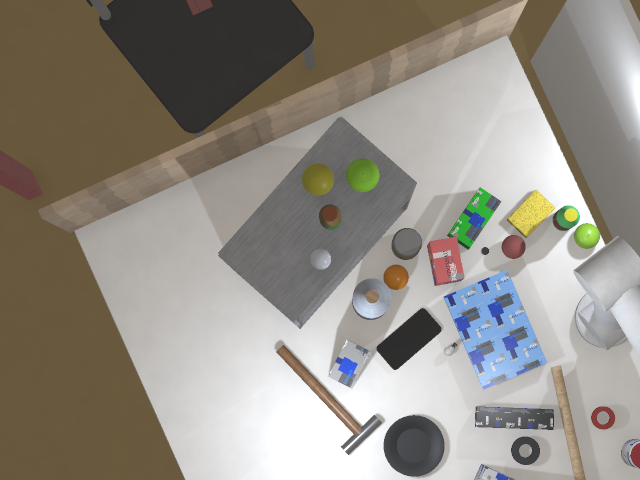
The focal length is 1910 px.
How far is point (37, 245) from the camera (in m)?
5.503
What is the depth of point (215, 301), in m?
4.552
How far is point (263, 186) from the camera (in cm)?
457.0
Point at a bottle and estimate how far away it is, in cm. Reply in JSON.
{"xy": [371, 299], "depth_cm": 423.7}
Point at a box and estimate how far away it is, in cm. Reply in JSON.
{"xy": [445, 261], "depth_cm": 440.0}
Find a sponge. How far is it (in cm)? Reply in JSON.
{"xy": [531, 213], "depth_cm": 453.3}
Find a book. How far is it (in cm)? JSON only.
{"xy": [495, 329], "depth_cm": 451.0}
